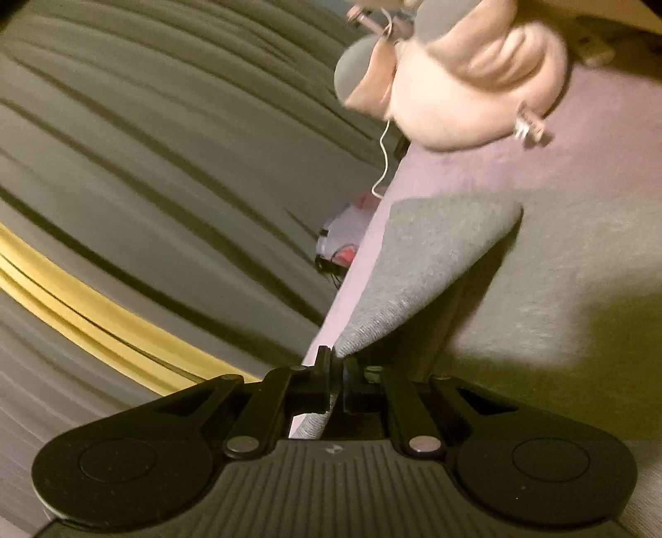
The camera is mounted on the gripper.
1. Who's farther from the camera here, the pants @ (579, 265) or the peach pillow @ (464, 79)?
the peach pillow
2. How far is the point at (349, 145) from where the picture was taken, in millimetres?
1125 millimetres
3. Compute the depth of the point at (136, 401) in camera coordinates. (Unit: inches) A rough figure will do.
34 inches
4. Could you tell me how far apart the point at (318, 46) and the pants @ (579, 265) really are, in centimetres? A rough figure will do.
139 centimetres
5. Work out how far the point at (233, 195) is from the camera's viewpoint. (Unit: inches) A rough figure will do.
38 inches
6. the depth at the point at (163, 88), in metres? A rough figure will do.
0.80 metres
